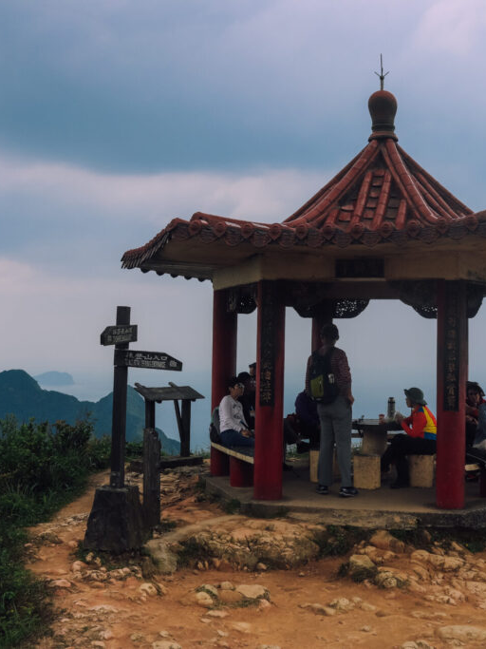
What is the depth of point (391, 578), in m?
6.816
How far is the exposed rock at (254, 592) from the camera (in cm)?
649.6
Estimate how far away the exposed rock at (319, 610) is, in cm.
624.6
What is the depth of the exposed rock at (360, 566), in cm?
701.2
